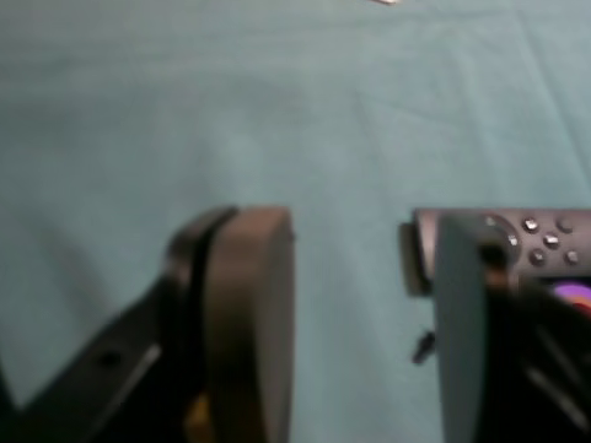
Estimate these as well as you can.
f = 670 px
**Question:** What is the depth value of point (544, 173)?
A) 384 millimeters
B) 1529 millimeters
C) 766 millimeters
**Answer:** A) 384 millimeters

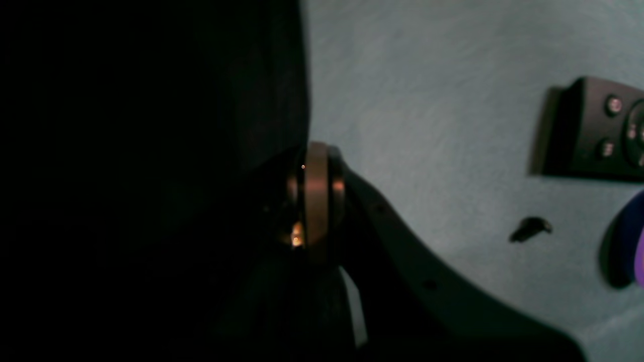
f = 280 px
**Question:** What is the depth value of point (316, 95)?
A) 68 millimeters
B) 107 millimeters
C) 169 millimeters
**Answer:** B) 107 millimeters

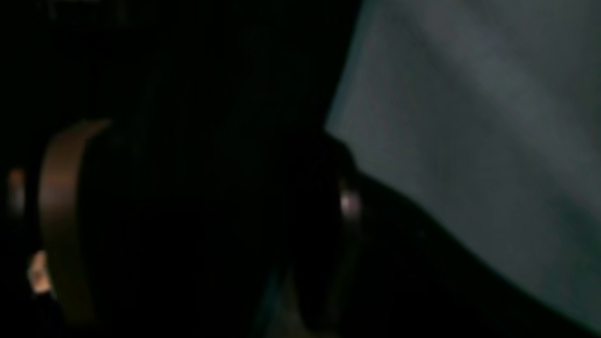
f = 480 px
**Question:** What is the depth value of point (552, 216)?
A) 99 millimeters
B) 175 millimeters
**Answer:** A) 99 millimeters

